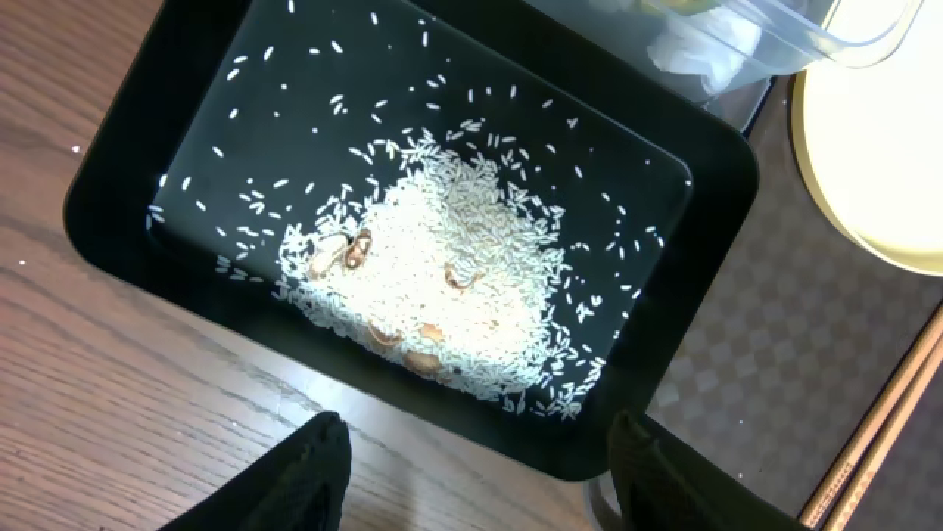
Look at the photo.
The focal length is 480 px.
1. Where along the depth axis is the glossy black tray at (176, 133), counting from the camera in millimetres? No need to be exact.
Close to 230mm.
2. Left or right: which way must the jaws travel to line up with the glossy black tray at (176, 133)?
Easy: left.
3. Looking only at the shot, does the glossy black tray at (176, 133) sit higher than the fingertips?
Yes.
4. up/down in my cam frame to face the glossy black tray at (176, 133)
Should be up.
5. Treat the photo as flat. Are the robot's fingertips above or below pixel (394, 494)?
In the photo, the robot's fingertips are above pixel (394, 494).
